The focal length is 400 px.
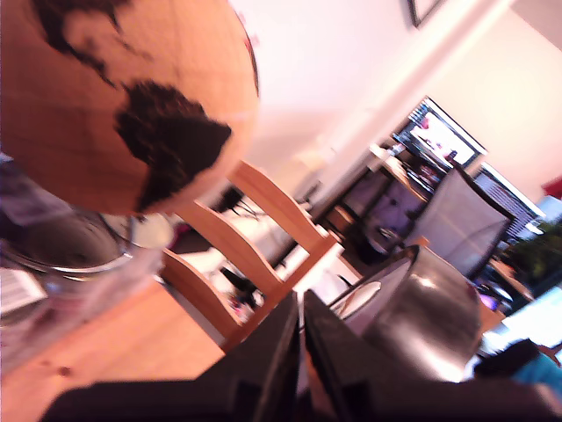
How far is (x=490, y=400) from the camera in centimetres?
5.3

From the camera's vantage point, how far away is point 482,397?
0.054 m

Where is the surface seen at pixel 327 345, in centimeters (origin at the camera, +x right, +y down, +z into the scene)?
(1.0, 3.2, 9.3)

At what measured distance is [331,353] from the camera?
3.50 inches

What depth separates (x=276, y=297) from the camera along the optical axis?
0.829 m

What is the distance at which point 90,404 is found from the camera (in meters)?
0.055

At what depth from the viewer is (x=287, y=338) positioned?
0.100 m

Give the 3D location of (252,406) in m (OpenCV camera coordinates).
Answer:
(-0.005, 0.033, 0.066)

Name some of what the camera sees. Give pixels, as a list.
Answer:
- globe [114,98]

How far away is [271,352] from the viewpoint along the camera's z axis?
0.090m

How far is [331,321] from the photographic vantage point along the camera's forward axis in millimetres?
106

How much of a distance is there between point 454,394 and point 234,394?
0.030 meters
